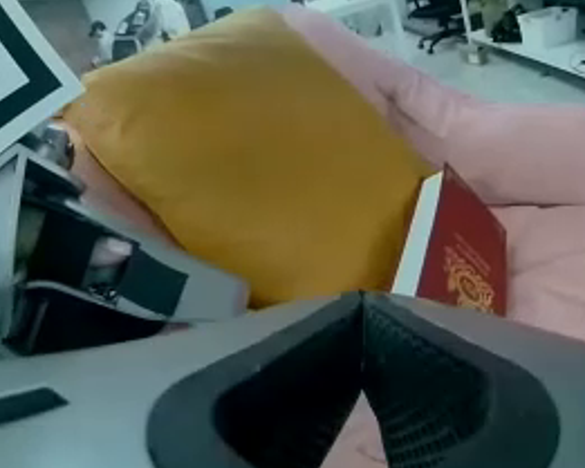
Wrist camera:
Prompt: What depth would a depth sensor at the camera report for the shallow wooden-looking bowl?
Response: This photo doesn't show any shallow wooden-looking bowl.

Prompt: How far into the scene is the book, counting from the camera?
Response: ~0.378 m

